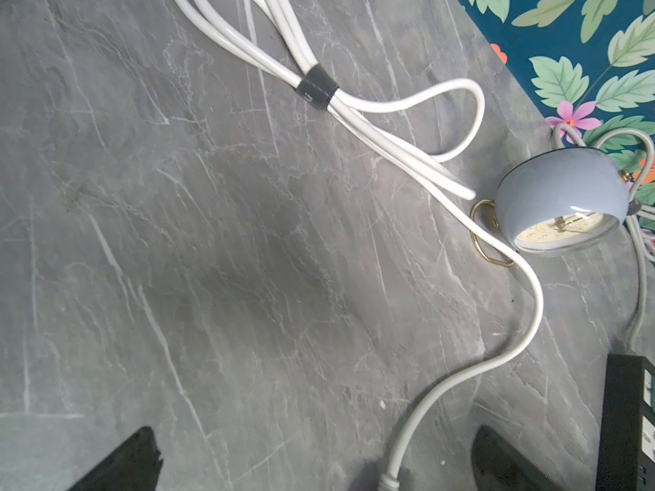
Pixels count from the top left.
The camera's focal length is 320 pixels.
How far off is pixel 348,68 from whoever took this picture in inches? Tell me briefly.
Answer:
The distance from the camera to pixel 348,68 is 10.7 inches.
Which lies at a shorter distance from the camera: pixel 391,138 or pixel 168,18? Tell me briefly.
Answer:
Of pixel 391,138 and pixel 168,18, nearest the camera position is pixel 168,18.
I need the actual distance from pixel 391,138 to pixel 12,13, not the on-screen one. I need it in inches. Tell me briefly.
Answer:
The distance from pixel 391,138 to pixel 12,13 is 9.2 inches.
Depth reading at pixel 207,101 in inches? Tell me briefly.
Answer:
The camera sees pixel 207,101 at a depth of 8.1 inches.
